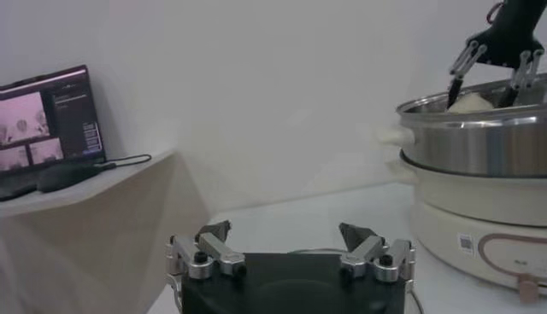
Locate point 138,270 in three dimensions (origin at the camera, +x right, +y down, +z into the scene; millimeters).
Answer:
(-424, 347, 864)

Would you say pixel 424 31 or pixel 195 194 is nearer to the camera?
pixel 424 31

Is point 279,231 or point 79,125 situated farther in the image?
point 79,125

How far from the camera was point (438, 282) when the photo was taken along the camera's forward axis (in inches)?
14.78

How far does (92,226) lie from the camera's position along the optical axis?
845 mm

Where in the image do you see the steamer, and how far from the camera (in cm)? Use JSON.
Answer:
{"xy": [479, 140], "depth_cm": 31.0}

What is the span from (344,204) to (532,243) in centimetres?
36.8

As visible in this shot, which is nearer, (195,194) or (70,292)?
(195,194)

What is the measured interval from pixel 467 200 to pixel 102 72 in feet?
2.76

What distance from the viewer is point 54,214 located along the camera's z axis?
0.85 meters

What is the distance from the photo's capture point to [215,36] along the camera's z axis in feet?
2.24

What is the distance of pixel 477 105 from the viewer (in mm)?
427

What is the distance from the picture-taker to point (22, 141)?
771 millimetres

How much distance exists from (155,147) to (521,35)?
77.3cm

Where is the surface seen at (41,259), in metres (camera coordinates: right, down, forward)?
(-0.756, 0.329, 0.901)

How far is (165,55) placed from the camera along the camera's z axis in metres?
0.71

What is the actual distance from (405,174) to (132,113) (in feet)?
2.24

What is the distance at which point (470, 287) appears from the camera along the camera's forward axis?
0.35 m
